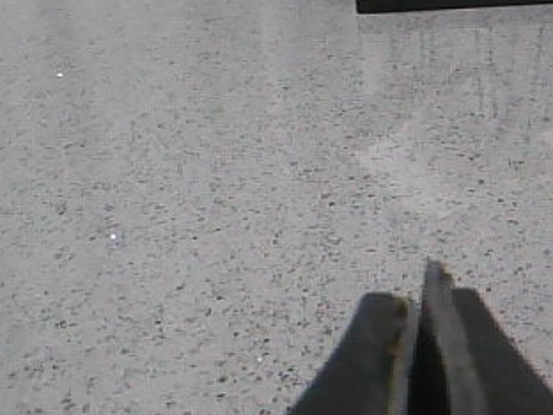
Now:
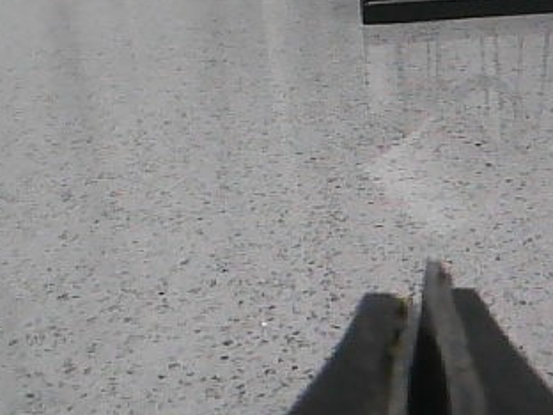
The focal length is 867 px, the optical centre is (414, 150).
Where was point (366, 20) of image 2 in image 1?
[360, 9]
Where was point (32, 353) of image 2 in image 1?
[32, 387]
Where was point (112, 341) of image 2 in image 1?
[110, 375]
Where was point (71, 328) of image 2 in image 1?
[69, 360]
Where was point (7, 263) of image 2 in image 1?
[5, 284]
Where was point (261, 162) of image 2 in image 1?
[255, 172]
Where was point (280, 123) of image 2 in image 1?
[274, 127]
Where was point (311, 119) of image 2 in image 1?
[304, 124]
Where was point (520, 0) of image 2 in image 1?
out of view
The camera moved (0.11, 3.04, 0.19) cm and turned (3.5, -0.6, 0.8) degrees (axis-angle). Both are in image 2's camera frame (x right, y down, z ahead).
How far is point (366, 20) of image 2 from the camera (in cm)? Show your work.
In image 1: (360, 9)
Lens distortion: small
Corrected for the turn = (360, 9) rotated by (-3.5, 0.6, -0.8) degrees = (368, 64)
Disparity in y = 64 - 20 = 44 px
Pixels from centre = 64 - 150 = -86 px
Depth = (focal length · move down - pixels from centre · move ahead) / disparity = (867 · 3.04 - (-86) · 0.19) / 44 = (2635.68 - (-16.34)) / 44 = 2652.02 / 44 = 60.3 cm
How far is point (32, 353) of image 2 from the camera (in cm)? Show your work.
In image 1: (32, 387)
Lens distortion: small
Corrected for the turn = (32, 387) rotated by (-3.5, 0.6, -0.8) degrees = (39, 449)
Disparity in y = 449 - 353 = 96 px
Pixels from centre = 449 - 150 = 299 px
Depth = (focal length · move down - pixels from centre · move ahead) / disparity = (867 · 3.04 - 299 · 0.19) / 96 = (2635.68 - 56.81) / 96 = 2578.87 / 96 = 26.9 cm
